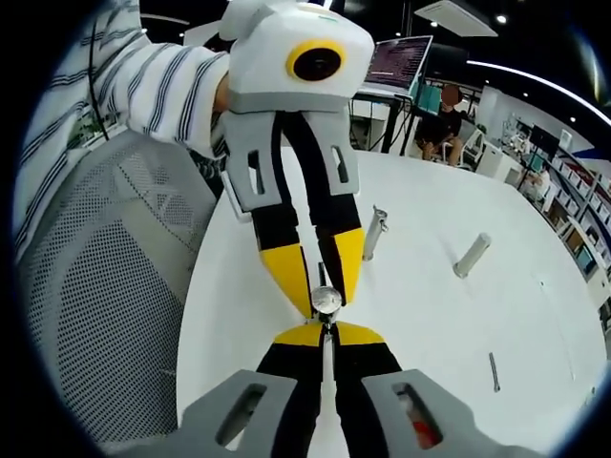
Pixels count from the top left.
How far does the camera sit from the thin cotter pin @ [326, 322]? 114 millimeters
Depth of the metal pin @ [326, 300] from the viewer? 115 millimeters
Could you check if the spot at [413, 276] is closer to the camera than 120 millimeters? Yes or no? no
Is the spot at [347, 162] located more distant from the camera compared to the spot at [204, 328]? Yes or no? no
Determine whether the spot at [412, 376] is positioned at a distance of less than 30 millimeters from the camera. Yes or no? no
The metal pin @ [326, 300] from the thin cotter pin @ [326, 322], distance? 15 millimeters
